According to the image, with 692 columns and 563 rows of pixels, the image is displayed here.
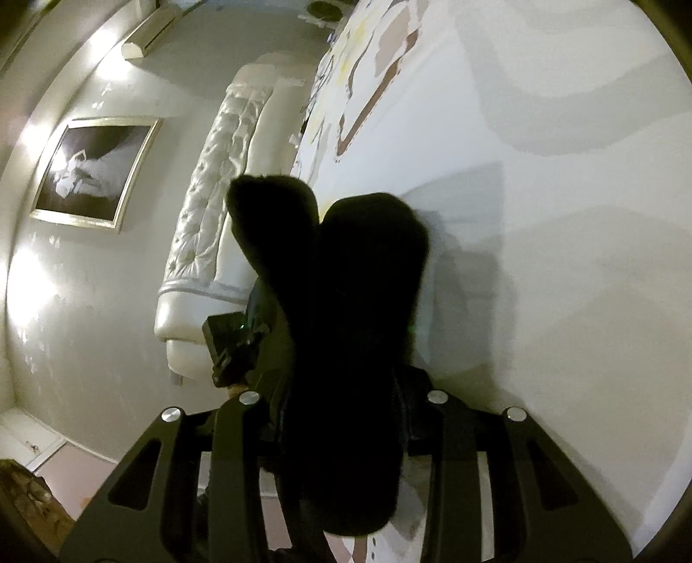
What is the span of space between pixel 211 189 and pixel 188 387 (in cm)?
115.5

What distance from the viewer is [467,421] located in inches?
2.49

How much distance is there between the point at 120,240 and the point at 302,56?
173.0cm

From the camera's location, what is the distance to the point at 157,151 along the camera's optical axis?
131.9 centimetres

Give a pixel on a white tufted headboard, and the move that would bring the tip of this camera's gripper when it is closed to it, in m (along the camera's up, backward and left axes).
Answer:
[208, 225], offset (0.303, -1.039, 0.685)

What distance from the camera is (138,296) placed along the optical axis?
1.259 meters

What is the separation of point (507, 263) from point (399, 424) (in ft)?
0.201

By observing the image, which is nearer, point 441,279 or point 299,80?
point 441,279

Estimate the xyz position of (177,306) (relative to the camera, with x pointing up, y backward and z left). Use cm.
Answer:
(-12.4, -106.6, 79.3)

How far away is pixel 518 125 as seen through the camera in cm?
7.0

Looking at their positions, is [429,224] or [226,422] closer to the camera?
[226,422]

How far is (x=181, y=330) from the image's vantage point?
3.491 feet

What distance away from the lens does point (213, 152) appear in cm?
122.2

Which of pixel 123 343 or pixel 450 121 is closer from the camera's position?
pixel 450 121

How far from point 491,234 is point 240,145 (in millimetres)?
1501

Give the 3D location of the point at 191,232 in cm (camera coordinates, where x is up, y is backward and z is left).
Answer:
(23.9, -116.2, 77.9)

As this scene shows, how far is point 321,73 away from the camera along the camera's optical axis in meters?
1.169

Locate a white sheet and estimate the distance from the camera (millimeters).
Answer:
(541, 217), 63 millimeters

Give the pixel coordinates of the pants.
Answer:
[355,303]

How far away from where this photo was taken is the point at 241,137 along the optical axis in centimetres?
124.4
